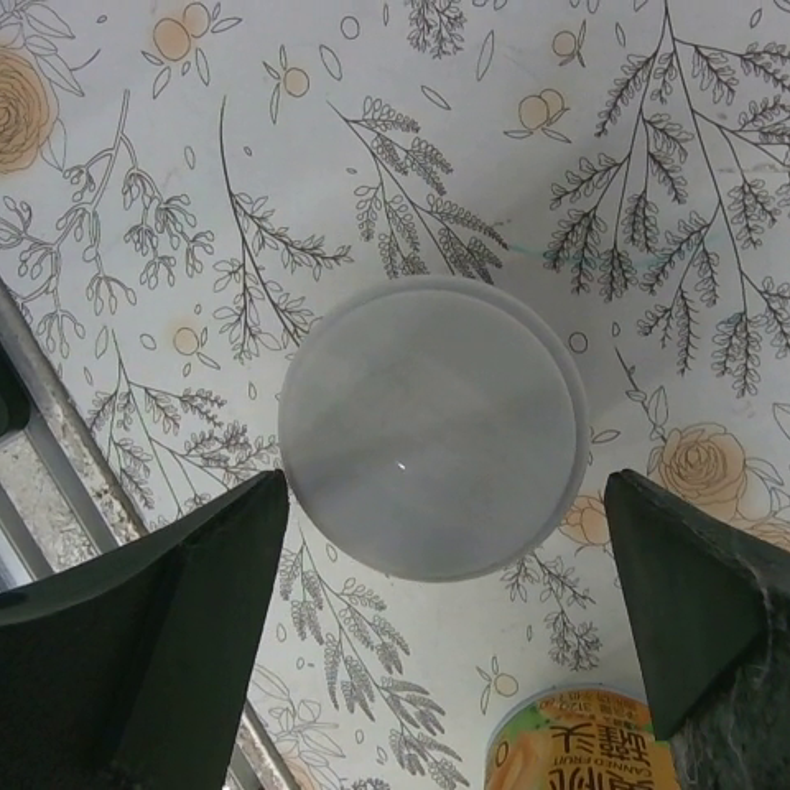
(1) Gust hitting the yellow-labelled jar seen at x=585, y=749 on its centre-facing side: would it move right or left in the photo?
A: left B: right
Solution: B
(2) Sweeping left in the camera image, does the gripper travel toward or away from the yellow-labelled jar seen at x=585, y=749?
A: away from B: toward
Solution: A
